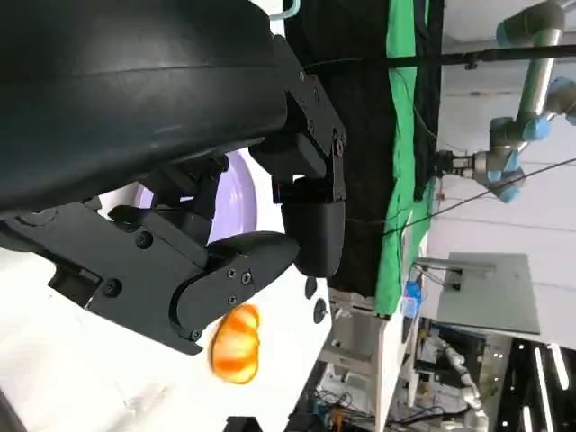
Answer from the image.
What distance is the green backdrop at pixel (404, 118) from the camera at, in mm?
931
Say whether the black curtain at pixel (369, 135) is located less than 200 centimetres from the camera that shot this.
yes
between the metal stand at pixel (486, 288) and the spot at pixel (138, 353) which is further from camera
metal stand at pixel (486, 288)
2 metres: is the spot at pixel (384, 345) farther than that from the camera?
no
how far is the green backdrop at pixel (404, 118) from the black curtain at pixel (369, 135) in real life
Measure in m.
0.112
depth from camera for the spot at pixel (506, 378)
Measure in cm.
435.1
